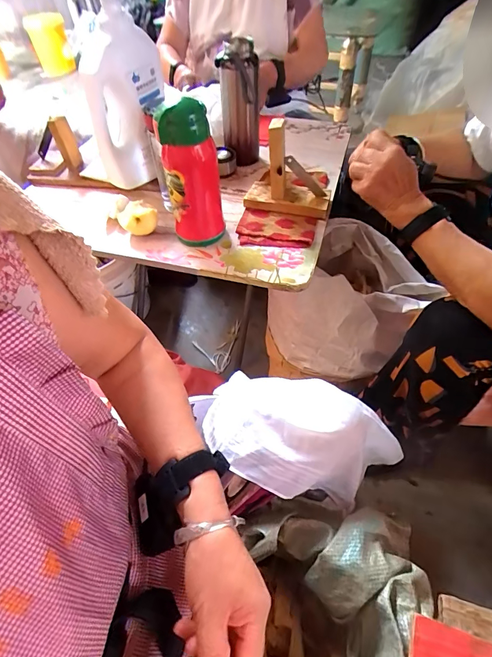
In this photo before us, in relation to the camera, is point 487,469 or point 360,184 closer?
point 360,184

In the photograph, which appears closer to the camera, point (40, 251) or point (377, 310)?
point (40, 251)

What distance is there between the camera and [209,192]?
1.783 ft

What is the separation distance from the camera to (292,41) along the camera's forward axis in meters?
0.917

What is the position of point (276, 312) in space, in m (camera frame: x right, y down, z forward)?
(0.066, -0.034, 0.773)

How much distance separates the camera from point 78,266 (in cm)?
25.0

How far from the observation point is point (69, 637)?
0.225m

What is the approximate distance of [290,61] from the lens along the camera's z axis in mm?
978

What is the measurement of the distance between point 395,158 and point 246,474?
47.7 cm

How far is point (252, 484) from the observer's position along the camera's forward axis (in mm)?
428

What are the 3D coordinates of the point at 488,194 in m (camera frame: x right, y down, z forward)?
(0.488, -0.269, 0.726)

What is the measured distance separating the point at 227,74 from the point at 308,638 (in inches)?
35.76

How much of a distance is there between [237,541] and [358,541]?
0.191 m

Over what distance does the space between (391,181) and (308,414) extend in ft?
1.164

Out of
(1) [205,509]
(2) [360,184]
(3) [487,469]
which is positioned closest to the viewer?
(1) [205,509]

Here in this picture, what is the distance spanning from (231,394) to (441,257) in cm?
34.2

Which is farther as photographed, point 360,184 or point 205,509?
point 360,184

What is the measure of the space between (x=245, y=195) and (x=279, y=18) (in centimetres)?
61.2

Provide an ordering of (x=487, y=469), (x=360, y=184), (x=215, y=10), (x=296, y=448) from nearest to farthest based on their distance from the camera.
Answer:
(x=296, y=448)
(x=360, y=184)
(x=487, y=469)
(x=215, y=10)

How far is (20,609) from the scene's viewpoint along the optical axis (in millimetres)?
206

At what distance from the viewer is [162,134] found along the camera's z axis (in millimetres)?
476

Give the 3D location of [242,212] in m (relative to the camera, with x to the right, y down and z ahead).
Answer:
(-0.006, -0.208, 0.645)

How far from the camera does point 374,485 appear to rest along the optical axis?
2.643 feet
